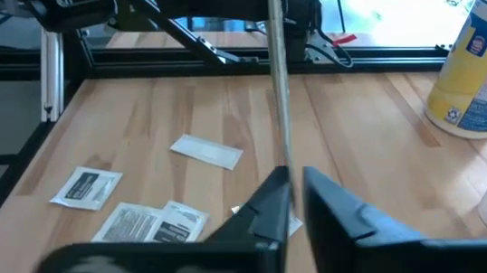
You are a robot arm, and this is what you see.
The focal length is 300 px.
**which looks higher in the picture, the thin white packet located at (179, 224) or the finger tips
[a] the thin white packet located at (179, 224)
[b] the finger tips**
[b]

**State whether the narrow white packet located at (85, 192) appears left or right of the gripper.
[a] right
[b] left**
[b]

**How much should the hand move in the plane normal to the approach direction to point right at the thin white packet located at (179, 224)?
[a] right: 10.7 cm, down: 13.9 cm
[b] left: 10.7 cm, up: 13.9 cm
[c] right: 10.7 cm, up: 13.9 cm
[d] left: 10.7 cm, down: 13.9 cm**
[d]

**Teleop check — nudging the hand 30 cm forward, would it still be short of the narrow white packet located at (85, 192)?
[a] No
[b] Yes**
[a]

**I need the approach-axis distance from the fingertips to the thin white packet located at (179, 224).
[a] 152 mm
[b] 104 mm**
[a]

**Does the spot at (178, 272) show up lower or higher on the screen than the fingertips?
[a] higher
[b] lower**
[b]

